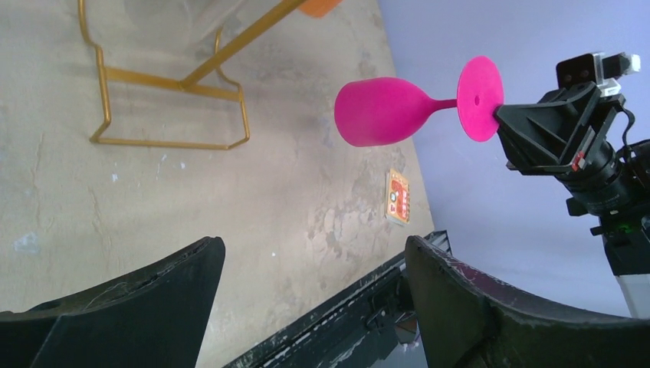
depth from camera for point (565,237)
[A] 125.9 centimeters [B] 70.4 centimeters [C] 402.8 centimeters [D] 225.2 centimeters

B

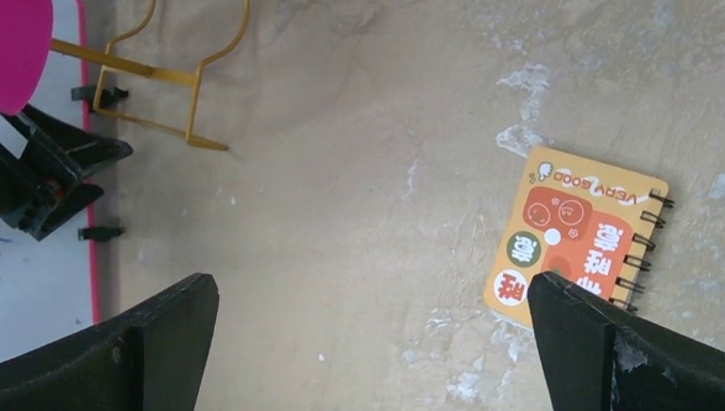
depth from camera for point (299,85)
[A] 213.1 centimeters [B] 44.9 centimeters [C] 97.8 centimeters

B

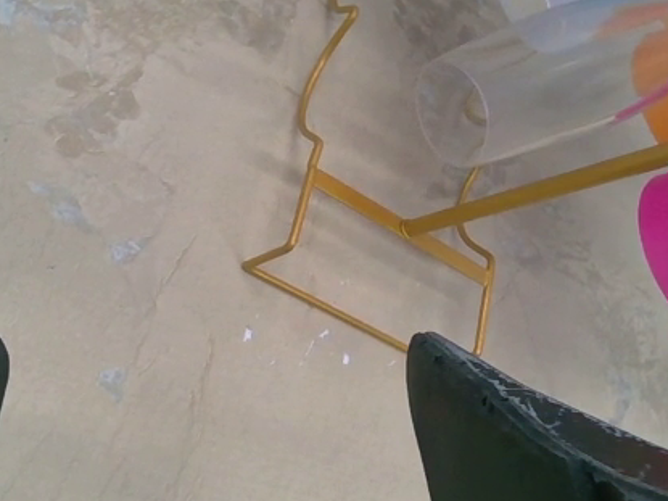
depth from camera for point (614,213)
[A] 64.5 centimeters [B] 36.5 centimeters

A

